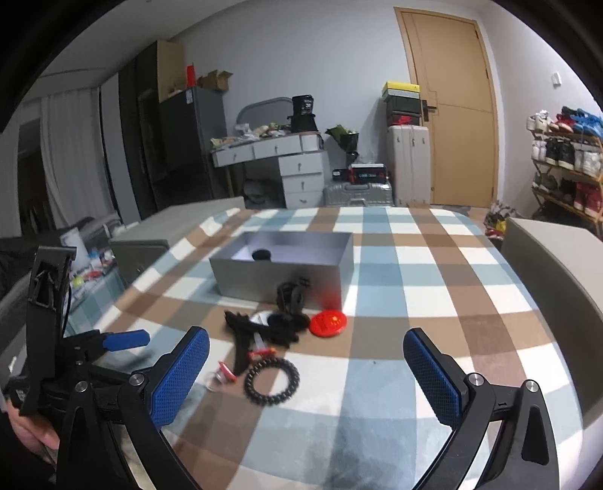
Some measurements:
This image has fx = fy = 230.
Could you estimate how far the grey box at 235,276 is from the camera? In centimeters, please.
29.8 centimeters

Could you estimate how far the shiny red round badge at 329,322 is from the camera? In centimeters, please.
24.9 centimeters

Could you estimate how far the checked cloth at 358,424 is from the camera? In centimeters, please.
14.6 centimeters

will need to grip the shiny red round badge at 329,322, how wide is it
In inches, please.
1.6 inches

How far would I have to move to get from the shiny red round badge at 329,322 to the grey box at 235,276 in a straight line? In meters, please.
0.138 meters

